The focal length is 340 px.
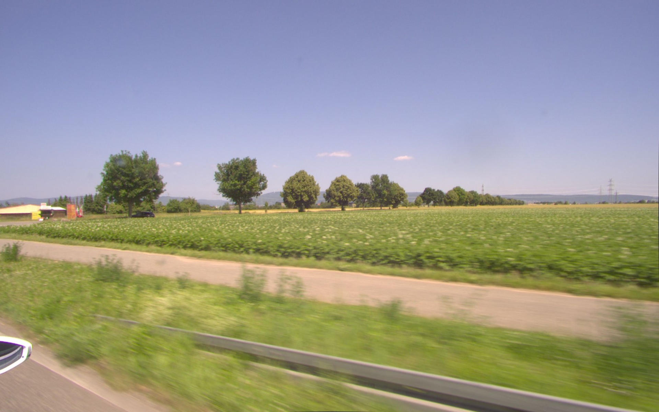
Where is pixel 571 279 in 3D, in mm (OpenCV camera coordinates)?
(5850, 1565, 8148)

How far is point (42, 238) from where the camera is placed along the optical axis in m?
20.2

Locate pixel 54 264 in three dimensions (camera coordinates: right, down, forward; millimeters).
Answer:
(-7854, 1433, 9610)

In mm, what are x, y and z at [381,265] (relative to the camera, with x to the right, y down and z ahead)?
(1615, 1595, 10601)

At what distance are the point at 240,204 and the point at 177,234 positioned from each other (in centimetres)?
6118

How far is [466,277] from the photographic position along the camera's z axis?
307 inches

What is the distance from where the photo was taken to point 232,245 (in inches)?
551

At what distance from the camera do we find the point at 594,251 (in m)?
9.40

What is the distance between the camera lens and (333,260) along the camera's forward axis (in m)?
10.6

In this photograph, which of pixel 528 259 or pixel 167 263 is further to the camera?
pixel 167 263

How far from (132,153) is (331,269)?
57975 mm

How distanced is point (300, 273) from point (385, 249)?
10.7ft

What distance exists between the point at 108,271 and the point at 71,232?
18.2 meters

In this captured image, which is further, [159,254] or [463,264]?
[159,254]

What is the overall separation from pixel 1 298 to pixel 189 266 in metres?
4.71

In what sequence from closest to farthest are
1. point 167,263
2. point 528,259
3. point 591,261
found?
point 591,261 < point 528,259 < point 167,263

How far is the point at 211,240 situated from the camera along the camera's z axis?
14710 millimetres

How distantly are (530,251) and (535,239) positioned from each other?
3.20m

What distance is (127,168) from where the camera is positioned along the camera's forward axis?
56326mm

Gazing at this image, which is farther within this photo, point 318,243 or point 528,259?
point 318,243

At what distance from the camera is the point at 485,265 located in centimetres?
916

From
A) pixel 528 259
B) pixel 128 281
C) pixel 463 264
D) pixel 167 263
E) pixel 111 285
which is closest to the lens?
pixel 128 281

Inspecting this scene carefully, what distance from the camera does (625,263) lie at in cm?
765
